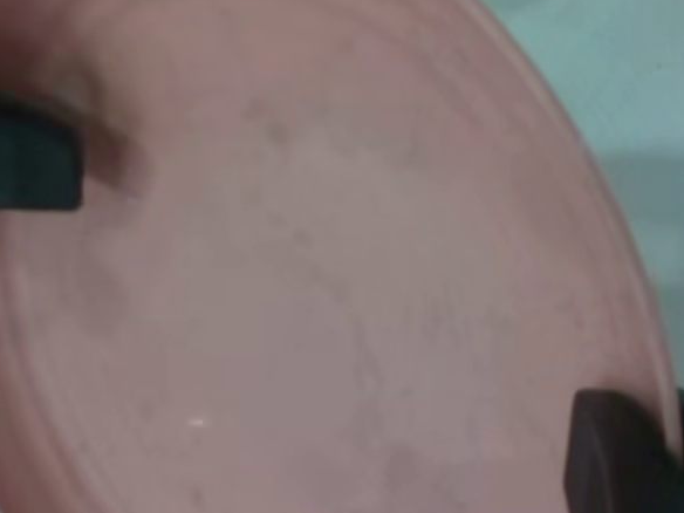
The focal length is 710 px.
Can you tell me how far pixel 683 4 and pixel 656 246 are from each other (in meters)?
0.091

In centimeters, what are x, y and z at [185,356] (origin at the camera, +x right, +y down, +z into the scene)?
(-4.4, 2.8, 20.1)

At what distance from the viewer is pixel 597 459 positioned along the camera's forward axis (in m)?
0.100

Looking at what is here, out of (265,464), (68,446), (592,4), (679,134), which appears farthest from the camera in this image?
(592,4)

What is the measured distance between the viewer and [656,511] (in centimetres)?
8.7

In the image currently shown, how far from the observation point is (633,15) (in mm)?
273

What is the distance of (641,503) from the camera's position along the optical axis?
0.291 feet

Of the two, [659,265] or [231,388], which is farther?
[659,265]

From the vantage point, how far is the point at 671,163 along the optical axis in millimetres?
247

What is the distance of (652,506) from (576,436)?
0.025 metres

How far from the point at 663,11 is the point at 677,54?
0.066 ft

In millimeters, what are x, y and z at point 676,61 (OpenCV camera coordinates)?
(119, -69, 256)

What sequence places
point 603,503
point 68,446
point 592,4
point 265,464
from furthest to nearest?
point 592,4 > point 68,446 > point 265,464 > point 603,503

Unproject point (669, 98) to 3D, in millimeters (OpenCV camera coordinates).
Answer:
(116, -56, 254)

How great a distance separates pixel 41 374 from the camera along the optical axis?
22.0cm

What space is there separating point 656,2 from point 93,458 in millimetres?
253

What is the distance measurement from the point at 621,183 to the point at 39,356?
0.205 metres

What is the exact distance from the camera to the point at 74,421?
0.221 meters

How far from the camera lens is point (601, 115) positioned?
272 mm

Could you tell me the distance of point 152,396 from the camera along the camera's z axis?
210 millimetres

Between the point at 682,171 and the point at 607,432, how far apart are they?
166 millimetres

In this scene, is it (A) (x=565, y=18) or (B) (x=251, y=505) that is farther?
(A) (x=565, y=18)
